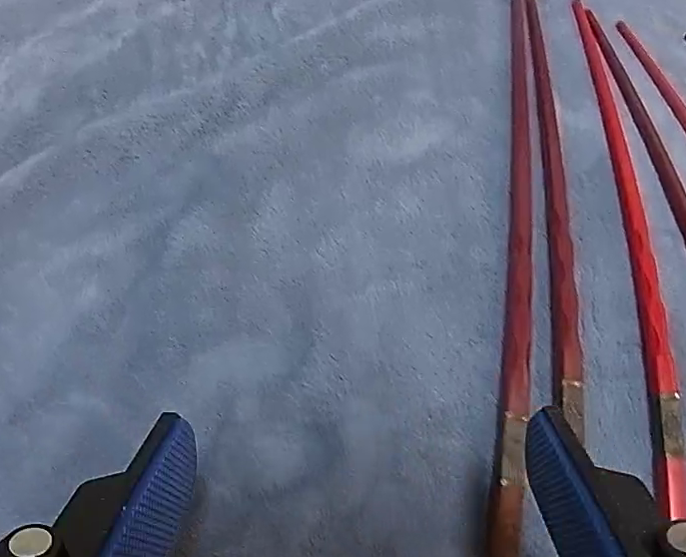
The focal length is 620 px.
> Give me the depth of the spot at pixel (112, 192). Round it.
19 centimetres
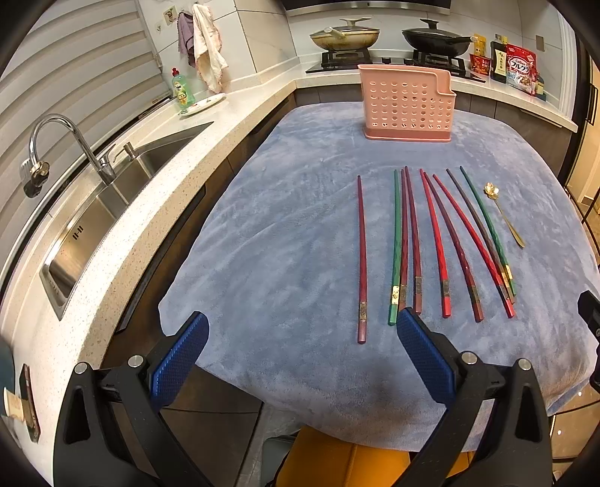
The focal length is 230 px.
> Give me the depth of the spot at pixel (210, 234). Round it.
31 centimetres
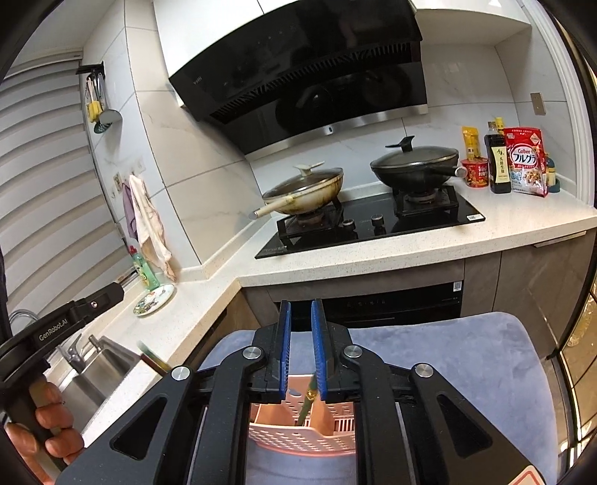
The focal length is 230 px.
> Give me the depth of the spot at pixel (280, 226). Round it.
87 centimetres
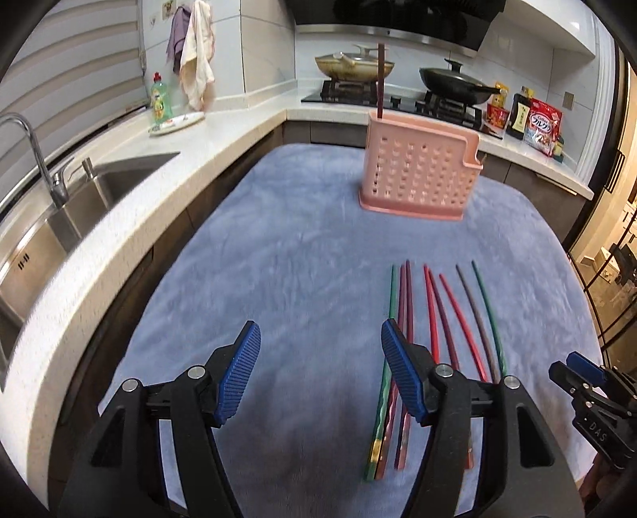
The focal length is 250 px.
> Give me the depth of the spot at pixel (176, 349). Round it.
21 centimetres
